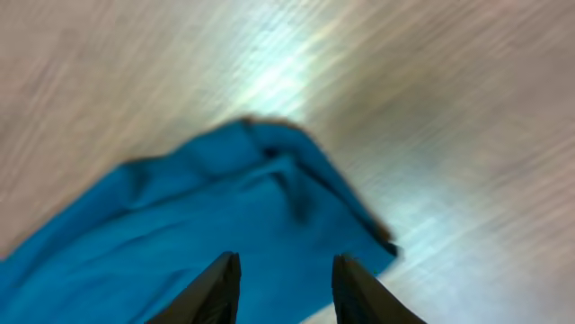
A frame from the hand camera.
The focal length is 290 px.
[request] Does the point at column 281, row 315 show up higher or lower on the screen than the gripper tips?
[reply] lower
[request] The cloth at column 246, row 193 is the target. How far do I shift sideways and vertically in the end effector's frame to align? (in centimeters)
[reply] 2.9 centimeters to the left, 4.2 centimeters down
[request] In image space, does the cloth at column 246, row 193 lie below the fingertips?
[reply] no
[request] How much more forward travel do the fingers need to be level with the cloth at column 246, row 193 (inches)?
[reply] 4.6 inches
